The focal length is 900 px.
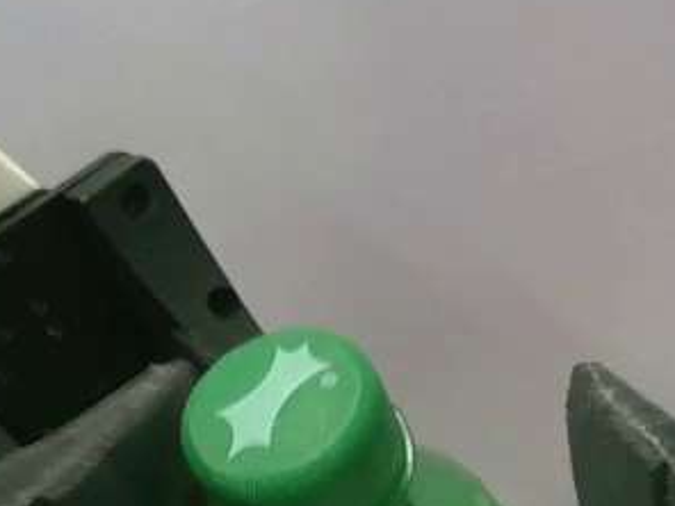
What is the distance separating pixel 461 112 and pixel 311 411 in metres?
0.44

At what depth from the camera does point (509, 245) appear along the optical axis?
583 mm

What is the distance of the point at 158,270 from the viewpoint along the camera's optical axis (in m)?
0.21

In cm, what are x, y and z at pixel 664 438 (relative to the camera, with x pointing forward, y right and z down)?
(10.4, 3.9, 2.2)

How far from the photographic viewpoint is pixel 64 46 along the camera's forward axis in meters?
0.49

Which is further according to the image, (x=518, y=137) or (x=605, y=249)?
(x=605, y=249)

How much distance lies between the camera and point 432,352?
60.8 centimetres

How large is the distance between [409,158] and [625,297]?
0.19 m

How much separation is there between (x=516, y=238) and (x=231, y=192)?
18.6 centimetres

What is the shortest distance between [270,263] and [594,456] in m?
0.44

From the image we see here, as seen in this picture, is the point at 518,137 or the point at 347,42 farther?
the point at 518,137

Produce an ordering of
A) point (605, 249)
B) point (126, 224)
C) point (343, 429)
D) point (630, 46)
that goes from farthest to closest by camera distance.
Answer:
point (605, 249)
point (630, 46)
point (126, 224)
point (343, 429)

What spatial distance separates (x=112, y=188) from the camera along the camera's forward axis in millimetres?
212

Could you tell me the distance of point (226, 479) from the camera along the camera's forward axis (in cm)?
11.9

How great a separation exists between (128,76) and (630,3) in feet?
0.97

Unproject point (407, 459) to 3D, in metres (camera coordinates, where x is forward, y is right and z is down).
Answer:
(0.135, 0.011, 0.031)

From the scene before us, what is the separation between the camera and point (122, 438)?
11.8 centimetres

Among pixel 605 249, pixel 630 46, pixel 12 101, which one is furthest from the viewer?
pixel 605 249

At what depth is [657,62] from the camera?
54.5 centimetres

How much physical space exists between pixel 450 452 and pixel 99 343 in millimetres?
461

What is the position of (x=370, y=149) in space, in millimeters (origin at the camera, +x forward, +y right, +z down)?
(542, 21, -62)

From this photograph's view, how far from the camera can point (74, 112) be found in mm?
508

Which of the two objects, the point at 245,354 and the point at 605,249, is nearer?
the point at 245,354
